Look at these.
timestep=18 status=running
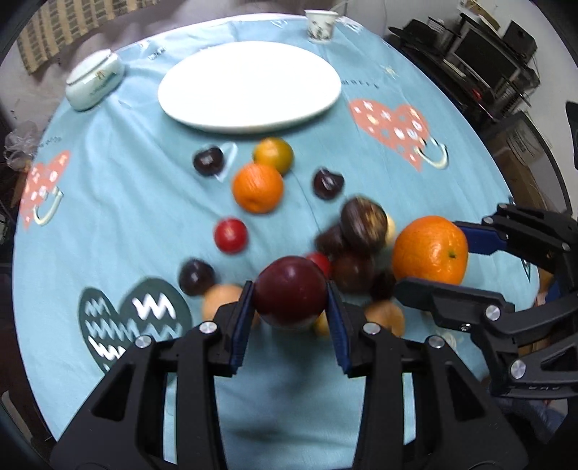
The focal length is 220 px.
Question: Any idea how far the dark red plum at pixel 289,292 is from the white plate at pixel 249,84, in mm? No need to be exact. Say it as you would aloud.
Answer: three hundred four millimetres

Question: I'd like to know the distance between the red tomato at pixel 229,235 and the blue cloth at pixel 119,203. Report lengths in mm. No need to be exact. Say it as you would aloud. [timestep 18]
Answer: one hundred forty-five millimetres

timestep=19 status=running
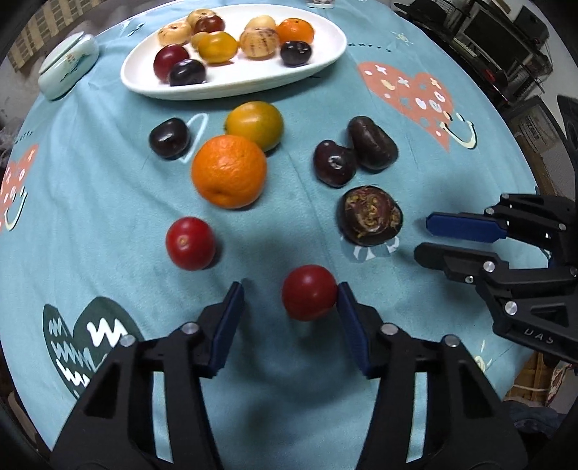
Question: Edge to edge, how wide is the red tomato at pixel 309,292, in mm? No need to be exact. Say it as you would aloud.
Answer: thirty-one millimetres

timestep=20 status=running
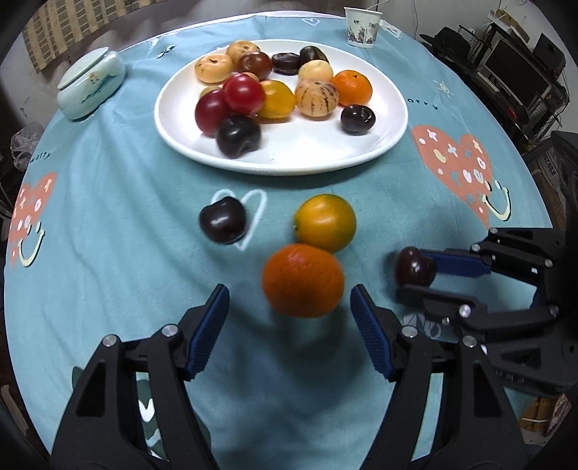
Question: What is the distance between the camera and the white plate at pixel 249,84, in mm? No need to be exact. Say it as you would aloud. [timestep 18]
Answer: two hundred seventy-two millimetres

